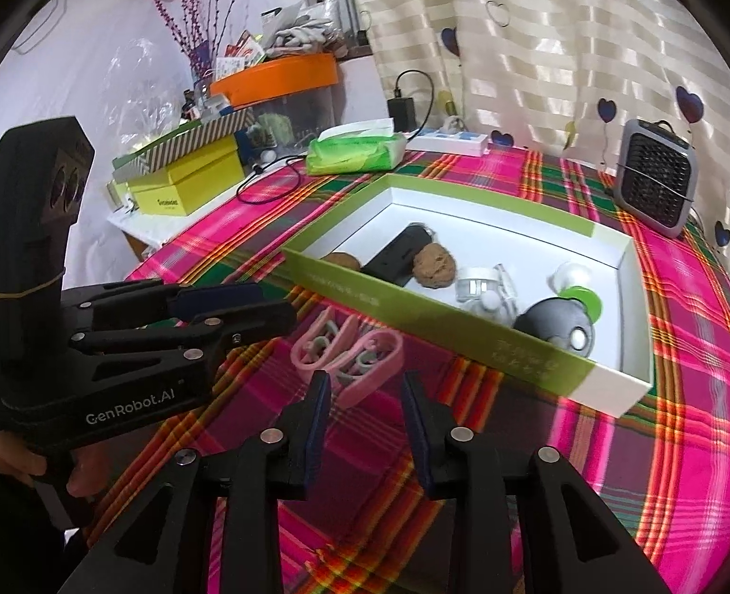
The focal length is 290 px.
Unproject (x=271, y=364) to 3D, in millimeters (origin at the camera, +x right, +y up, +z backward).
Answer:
(-58, -41, -171)

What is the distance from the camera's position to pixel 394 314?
0.167 m

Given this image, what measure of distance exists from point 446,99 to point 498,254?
1.351 feet

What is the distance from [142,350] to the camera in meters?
0.083

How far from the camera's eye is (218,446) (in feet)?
0.432

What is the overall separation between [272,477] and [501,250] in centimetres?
22.3

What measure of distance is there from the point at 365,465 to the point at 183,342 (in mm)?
96

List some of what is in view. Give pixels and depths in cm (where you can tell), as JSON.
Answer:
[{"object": "small clear jar", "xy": [479, 287]}, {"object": "pink clips", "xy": [348, 355], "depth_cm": 14.9}, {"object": "round black gadget", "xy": [562, 327], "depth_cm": 12.6}]

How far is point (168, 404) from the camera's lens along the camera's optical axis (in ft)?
0.243

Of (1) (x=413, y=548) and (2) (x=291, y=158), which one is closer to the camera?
(1) (x=413, y=548)

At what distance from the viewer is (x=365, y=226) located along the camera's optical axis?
26.8cm

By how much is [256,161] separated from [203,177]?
17.3 centimetres

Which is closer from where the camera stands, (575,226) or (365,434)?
(365,434)

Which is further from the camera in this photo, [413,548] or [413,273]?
[413,273]

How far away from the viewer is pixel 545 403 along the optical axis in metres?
0.125

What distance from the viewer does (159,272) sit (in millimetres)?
286

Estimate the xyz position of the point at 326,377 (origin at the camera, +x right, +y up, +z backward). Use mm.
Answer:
(-15, -31, -109)

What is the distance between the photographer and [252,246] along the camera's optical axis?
282 mm
